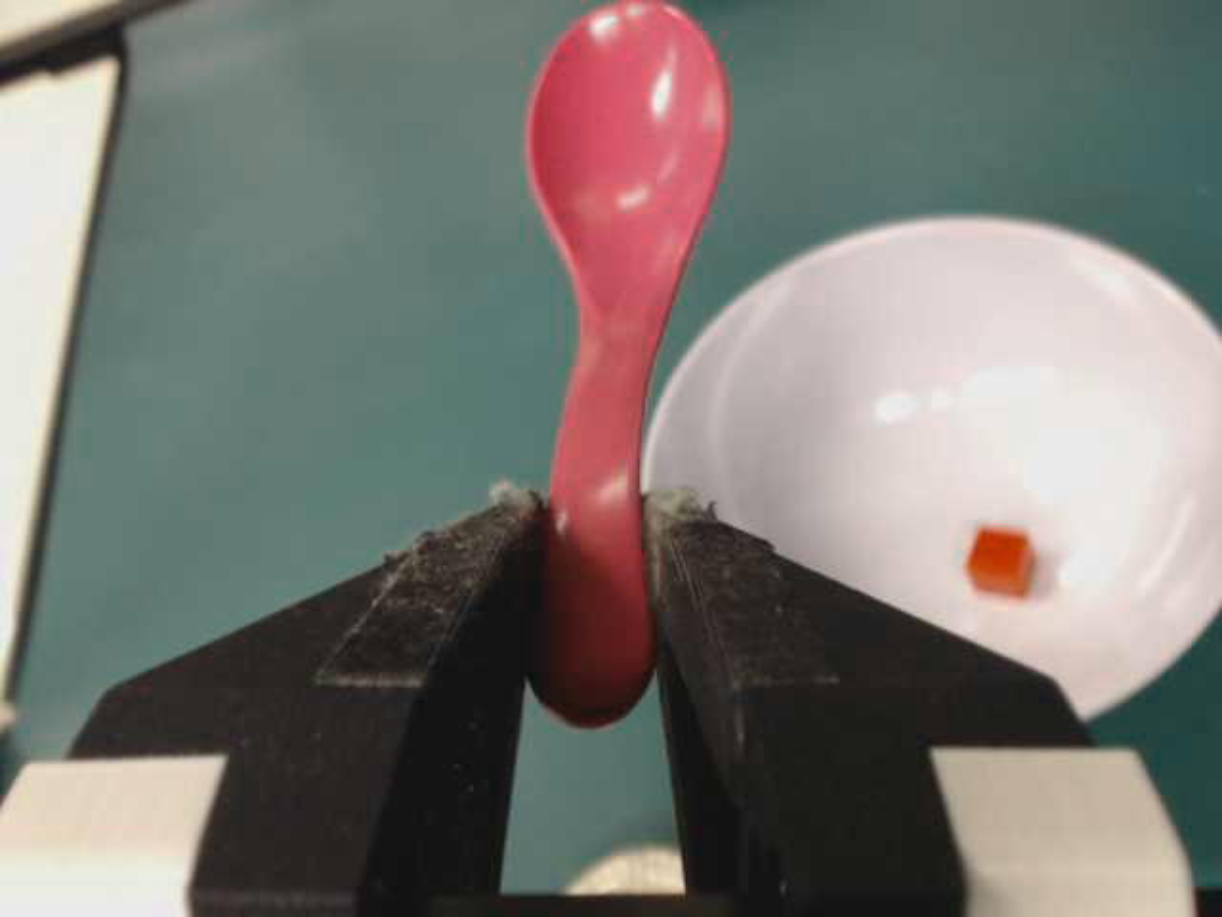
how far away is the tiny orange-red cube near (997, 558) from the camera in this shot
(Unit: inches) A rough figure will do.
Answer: 14 in
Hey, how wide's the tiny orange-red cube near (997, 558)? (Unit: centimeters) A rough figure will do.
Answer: 2 cm
